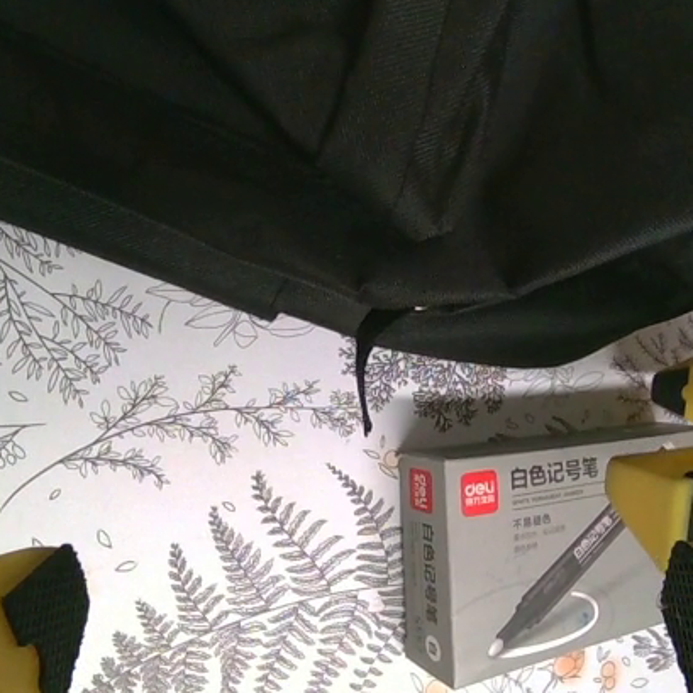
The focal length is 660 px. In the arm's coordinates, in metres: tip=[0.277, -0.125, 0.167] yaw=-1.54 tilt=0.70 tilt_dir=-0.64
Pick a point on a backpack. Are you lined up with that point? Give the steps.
Backpack: at (527, 116)
Going straight down, the gripper lands at: (171, 465)
Gap right in the image ≈ 0.093 m
Gap up in the image ≈ 0.111 m
Image right, in the arm's axes = (cos(yaw), sin(yaw)) = (cos(-1.54), sin(-1.54)) = (0.031, -1.000)
Image up, in the arm's axes = (-sin(yaw), cos(yaw)) = (1.000, 0.031)
Move = gap right · image right + gap up · image up = 0.093 · (0.031, -1.000) + 0.111 · (1.000, 0.031) = (0.114, -0.090) m
New position = tip + move = (0.277, -0.125) + (0.114, -0.090) = (0.391, -0.215) m
Distance to move = √(0.114² + (-0.090)²) = 0.145 m
Lined up (within 0.02 m)? 0.145 ≥ 0.02, so no
